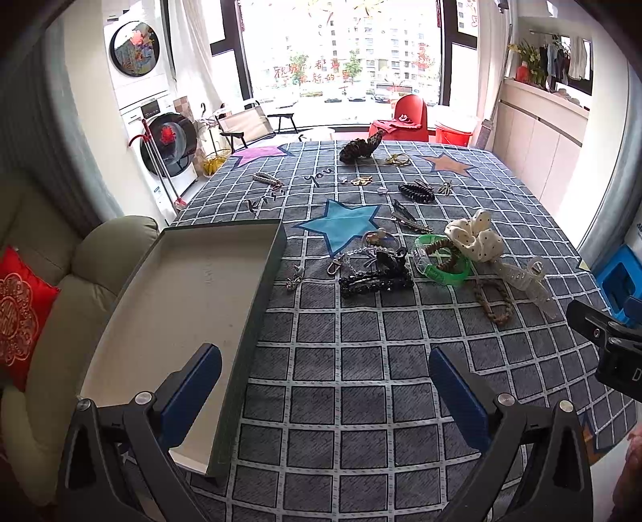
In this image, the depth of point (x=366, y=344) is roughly 226 mm.
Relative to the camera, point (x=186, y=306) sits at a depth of 269 mm.
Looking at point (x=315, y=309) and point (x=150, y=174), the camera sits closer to point (x=315, y=309).
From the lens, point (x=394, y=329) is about 234 mm away.
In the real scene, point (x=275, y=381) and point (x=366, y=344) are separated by 92 mm, point to point.
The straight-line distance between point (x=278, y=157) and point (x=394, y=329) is 517 mm.
